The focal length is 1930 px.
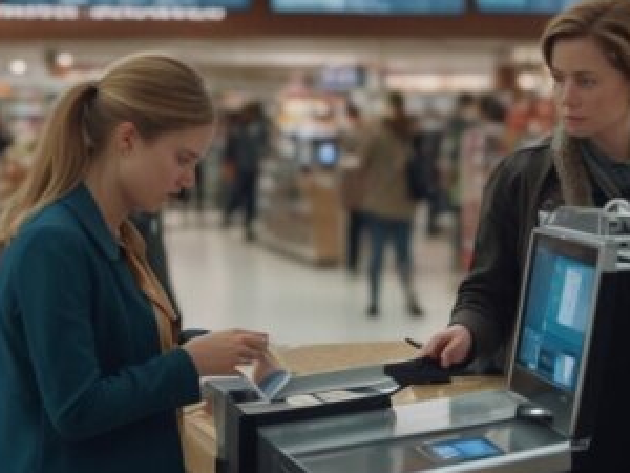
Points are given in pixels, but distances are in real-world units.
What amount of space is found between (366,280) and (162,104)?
14.7m

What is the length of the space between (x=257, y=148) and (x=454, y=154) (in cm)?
245

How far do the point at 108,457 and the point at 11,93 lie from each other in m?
32.5

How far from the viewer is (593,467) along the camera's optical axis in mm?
2411

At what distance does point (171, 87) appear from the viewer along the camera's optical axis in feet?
9.16

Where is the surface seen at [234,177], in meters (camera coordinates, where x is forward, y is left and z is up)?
(25.11, 1.05, 0.77)

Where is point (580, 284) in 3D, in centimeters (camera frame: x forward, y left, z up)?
(251, -34, -6)

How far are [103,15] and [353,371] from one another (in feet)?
32.9

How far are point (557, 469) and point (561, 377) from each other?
0.20 metres

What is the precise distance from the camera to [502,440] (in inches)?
99.3

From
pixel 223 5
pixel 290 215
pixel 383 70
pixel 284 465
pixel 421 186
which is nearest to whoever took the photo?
pixel 284 465

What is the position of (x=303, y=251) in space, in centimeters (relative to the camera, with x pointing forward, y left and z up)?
(1968, 12, -15)

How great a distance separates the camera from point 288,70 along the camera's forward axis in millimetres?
34368

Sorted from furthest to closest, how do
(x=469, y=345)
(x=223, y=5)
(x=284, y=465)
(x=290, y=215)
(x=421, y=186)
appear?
1. (x=290, y=215)
2. (x=421, y=186)
3. (x=223, y=5)
4. (x=469, y=345)
5. (x=284, y=465)

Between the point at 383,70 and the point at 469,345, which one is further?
the point at 383,70

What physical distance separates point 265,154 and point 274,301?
974cm

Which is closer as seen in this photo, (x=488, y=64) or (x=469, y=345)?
(x=469, y=345)

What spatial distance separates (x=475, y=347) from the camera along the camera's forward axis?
351cm

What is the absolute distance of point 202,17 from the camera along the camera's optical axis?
1299 centimetres

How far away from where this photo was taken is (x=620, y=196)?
3612 mm

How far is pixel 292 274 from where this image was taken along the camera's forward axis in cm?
1795

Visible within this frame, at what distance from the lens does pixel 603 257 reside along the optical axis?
2391 mm

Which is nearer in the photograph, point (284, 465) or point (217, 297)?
point (284, 465)
